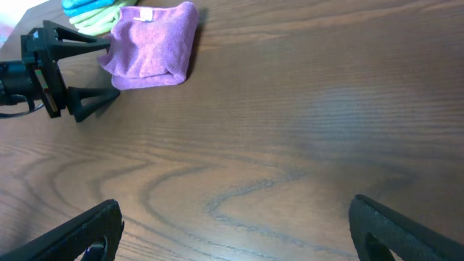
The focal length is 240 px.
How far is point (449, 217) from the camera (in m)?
0.173
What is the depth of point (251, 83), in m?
0.295
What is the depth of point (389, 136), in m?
0.209
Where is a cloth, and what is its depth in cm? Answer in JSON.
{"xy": [146, 60], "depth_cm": 33.8}
